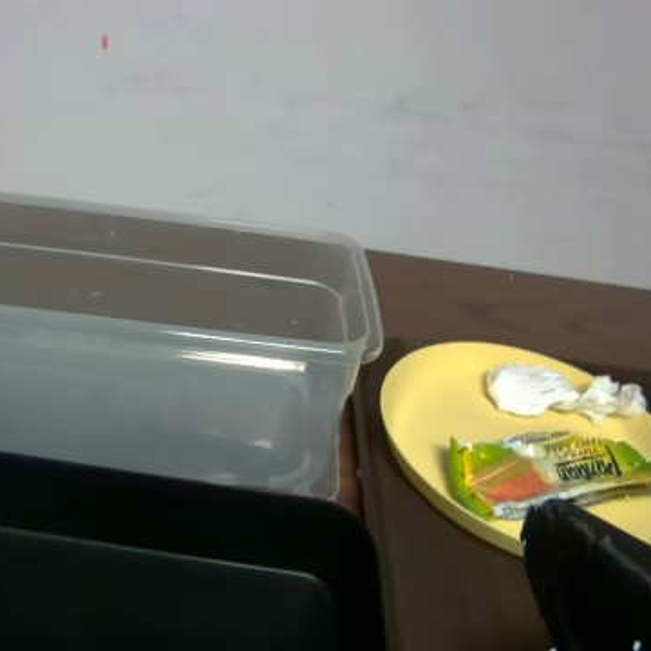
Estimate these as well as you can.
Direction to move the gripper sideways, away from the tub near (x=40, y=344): right.
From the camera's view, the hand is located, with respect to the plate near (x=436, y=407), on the left.
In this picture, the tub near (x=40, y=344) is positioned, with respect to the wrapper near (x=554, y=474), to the left.
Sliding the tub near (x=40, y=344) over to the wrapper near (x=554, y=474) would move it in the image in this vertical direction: down.
